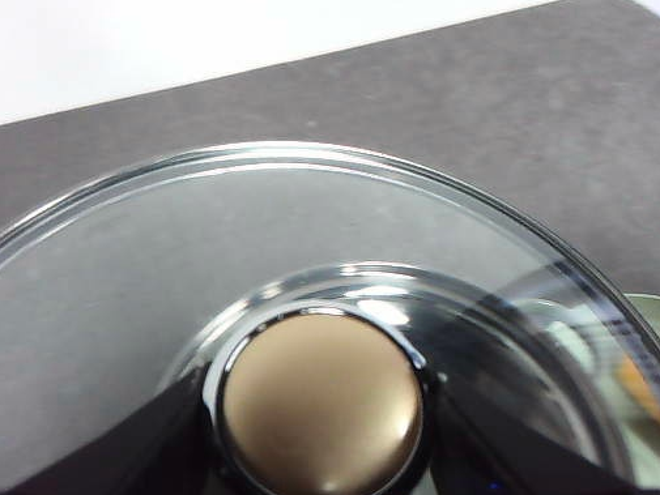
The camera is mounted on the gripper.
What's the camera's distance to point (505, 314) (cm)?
Estimated at 17.5 cm.
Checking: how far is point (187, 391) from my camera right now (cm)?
Maybe 11.1 cm.
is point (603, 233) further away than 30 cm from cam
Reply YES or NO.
YES
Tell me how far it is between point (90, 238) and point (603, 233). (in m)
It comes to 0.537 m.
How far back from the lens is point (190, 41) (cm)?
Estimated at 69.8 cm.
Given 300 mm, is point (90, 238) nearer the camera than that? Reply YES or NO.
YES
